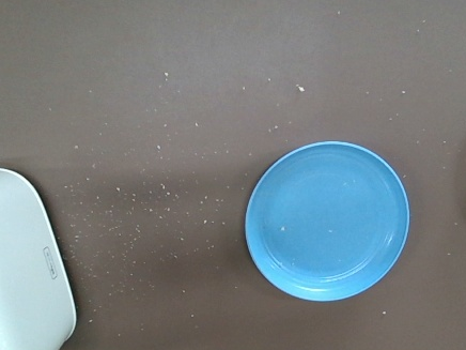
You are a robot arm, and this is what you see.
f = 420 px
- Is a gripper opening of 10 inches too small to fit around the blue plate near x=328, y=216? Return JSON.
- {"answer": false}
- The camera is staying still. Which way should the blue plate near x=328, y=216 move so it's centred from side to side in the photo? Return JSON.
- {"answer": "left"}
